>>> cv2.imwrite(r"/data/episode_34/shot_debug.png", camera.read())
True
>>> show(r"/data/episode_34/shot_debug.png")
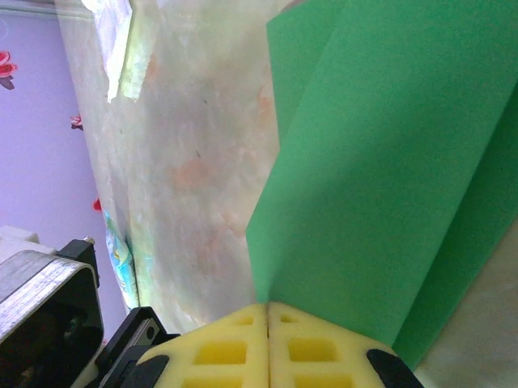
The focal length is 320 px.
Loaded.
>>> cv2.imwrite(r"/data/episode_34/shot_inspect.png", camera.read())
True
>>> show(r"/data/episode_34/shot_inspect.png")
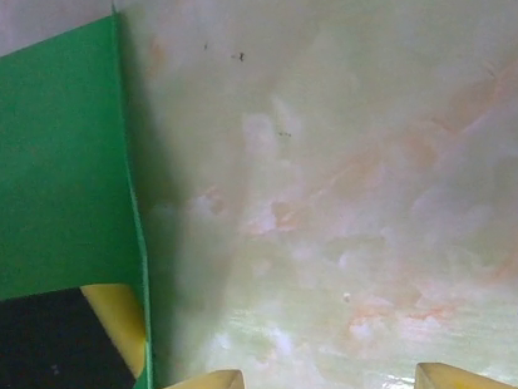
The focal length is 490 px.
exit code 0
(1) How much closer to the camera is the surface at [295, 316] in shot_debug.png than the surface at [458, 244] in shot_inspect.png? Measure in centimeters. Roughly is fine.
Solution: 3 centimetres
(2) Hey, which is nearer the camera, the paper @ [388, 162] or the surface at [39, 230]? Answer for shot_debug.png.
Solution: The paper @ [388, 162]
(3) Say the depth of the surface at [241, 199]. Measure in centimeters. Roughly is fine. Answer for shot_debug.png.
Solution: 14 centimetres
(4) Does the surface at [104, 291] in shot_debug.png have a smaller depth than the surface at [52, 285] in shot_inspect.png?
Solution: No
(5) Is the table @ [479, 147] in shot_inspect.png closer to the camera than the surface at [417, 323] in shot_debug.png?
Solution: No
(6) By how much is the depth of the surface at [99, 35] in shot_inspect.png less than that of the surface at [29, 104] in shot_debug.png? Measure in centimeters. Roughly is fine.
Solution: 40 centimetres
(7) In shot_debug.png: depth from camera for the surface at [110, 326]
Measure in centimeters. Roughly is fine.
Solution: 64 centimetres
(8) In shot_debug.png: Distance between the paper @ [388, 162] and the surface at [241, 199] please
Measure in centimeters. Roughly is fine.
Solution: 8 centimetres
